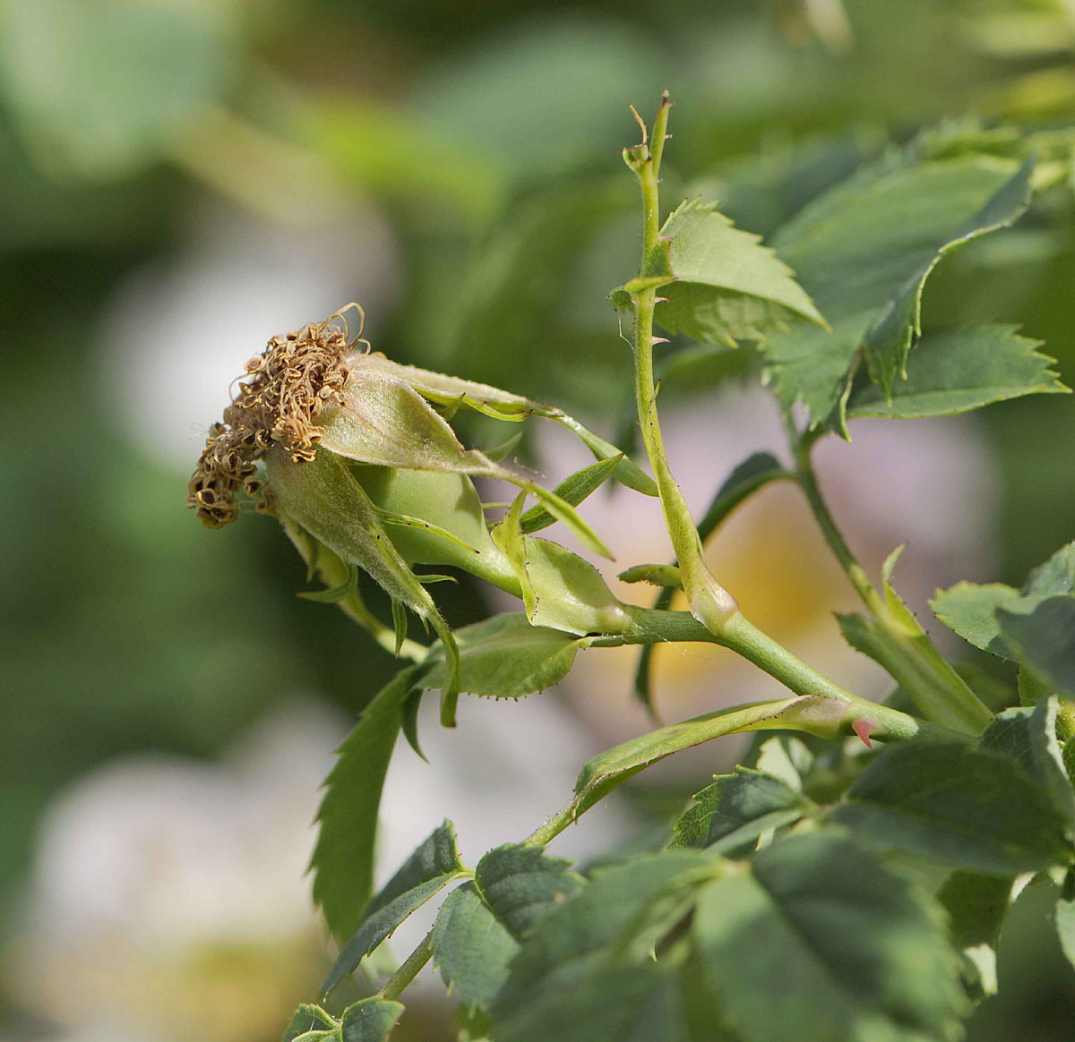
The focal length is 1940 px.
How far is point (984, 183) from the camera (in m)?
0.169
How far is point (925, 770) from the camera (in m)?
0.115
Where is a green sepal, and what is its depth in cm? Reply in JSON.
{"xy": [351, 531], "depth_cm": 12.5}
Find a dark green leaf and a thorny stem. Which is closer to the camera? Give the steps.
Dark green leaf: at (876, 265), depth ≈ 16.3 cm
Thorny stem: at (645, 392), depth ≈ 12.3 cm
Comparison: 12.3 < 16.3
Closer to the camera: thorny stem
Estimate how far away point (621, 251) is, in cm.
21.8
